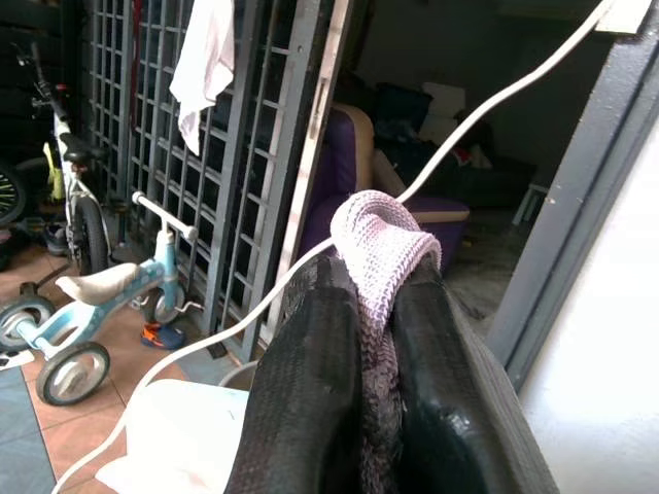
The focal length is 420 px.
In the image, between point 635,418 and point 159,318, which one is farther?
point 159,318

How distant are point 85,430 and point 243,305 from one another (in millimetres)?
544

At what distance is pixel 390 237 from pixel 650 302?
66.6cm

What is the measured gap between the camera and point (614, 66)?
54.8 centimetres

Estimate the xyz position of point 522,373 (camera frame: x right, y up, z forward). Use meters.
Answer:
(0.316, -0.215, 0.678)

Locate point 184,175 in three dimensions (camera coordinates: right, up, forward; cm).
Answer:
(-50.3, 23.1, 145.8)

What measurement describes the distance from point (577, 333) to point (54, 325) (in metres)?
1.292

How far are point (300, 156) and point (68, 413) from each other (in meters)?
0.907

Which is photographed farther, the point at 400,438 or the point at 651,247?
the point at 651,247

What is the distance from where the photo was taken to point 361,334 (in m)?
0.067

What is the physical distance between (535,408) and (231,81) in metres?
1.097

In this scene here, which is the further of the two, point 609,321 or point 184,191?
point 184,191

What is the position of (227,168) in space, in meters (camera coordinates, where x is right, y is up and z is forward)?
(-0.301, 0.217, 1.235)

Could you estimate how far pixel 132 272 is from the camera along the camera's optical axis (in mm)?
1266

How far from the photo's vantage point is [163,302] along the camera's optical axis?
1404 mm

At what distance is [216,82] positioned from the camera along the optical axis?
1171mm

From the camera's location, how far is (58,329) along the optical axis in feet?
3.920

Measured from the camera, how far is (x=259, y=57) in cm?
116.9

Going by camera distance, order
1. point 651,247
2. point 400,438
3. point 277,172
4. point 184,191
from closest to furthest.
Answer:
point 400,438 < point 651,247 < point 277,172 < point 184,191

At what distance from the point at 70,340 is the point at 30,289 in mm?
370

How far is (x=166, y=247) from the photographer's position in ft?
4.387

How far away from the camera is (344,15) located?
103.5cm

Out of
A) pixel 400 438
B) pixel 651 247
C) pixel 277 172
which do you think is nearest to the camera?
pixel 400 438
